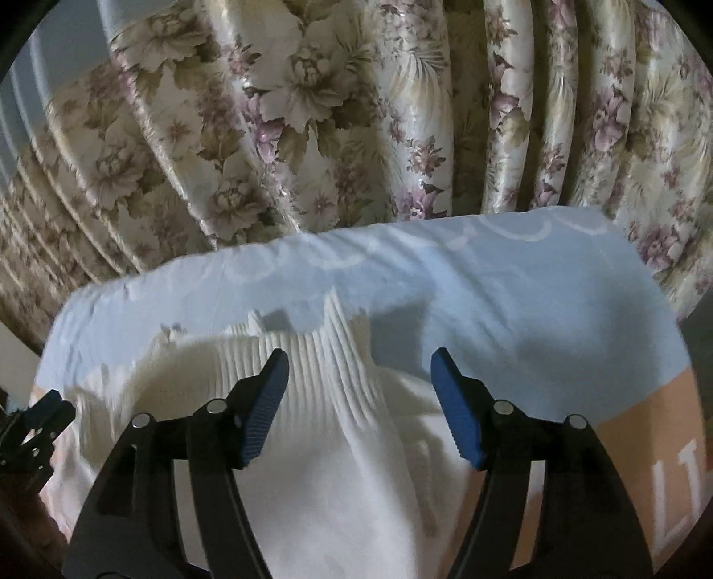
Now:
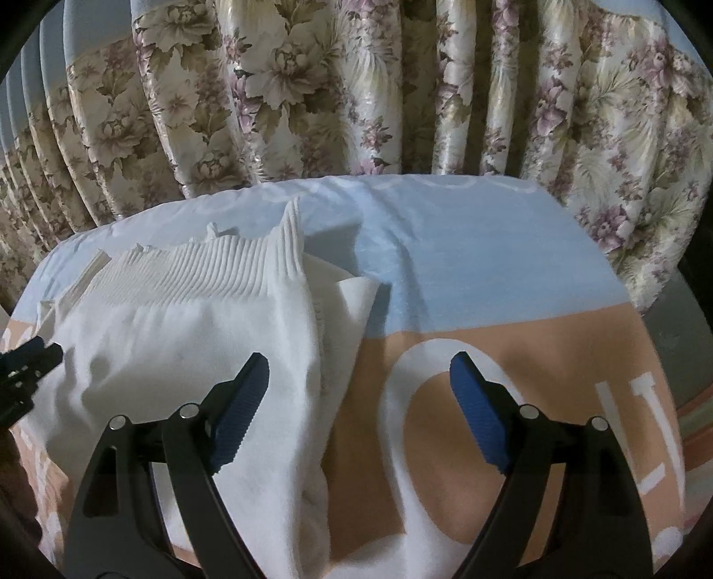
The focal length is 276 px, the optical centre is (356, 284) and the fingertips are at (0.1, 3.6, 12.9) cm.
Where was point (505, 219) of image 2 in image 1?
[590, 285]
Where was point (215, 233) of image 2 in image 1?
[259, 325]
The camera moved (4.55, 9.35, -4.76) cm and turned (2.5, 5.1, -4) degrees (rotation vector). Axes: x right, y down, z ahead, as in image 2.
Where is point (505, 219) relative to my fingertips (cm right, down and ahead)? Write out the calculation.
In image 1: (590, 285)
Lens distortion: too large to triangulate
Estimated depth ~ 26.3 cm
Right of the camera ~ 16.2 cm
Down from the camera ~ -7.1 cm
From the fingertips = (right, down, depth) - fingertips = (16.2, -7.1, 26.3) - (0.1, 3.6, 12.9) = (16.1, -10.7, 13.4) cm
Between the fingers? no
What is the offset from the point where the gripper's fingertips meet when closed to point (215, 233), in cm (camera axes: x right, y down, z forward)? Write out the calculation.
In image 1: (259, 325)
Lens distortion: too large to triangulate
Estimated depth ~ 26.2 cm
Right of the camera ~ -15.1 cm
Down from the camera ~ -5.5 cm
From the fingertips = (right, down, depth) - fingertips = (-15.1, -5.5, 26.2) - (0.1, 3.6, 12.9) = (-15.2, -9.1, 13.3) cm
Between the fingers? no
